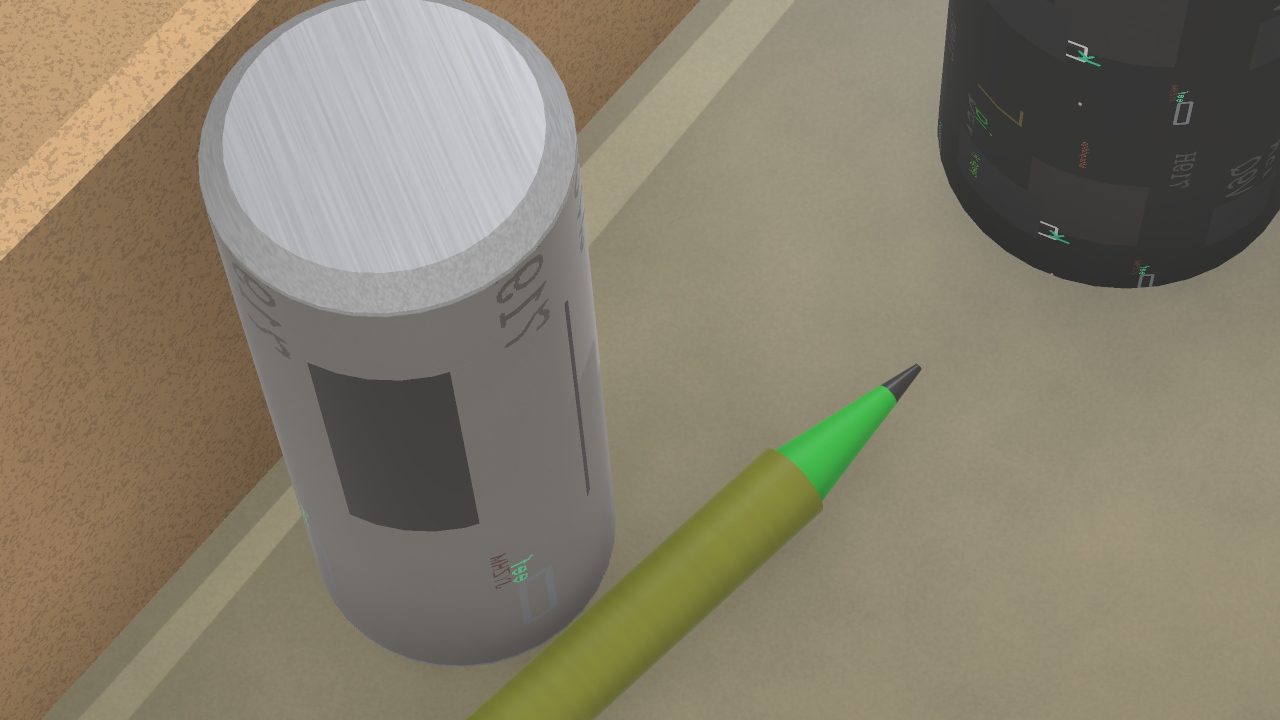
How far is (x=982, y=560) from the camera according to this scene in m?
0.539

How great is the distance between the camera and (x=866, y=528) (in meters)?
0.542

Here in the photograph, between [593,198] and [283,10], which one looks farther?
[593,198]

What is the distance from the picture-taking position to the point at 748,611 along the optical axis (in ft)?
1.757

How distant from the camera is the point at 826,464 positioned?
1.756 feet

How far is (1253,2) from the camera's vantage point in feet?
1.572

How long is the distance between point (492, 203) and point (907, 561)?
0.148 m

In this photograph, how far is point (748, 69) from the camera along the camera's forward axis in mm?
588

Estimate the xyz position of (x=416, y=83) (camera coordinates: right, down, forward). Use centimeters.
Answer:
(-3.1, -3.9, 43.0)

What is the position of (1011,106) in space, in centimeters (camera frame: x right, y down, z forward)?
(6.3, -4.3, 52.2)

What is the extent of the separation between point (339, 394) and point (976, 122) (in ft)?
0.485

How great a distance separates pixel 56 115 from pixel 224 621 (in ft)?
0.363

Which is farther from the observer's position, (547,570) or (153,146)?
(547,570)

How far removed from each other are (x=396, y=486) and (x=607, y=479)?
0.059m

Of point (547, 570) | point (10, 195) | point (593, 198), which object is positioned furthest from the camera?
point (593, 198)

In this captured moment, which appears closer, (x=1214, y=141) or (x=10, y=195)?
(x=10, y=195)

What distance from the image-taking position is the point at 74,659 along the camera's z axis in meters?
0.529

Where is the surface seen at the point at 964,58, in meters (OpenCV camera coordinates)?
(0.056, -0.052, 0.529)

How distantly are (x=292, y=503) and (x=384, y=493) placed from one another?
8.3cm

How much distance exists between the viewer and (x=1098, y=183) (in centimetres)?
52.6

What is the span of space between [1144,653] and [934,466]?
0.050 metres

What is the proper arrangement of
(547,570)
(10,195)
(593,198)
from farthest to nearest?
(593,198) → (547,570) → (10,195)

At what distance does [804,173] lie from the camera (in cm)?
57.7
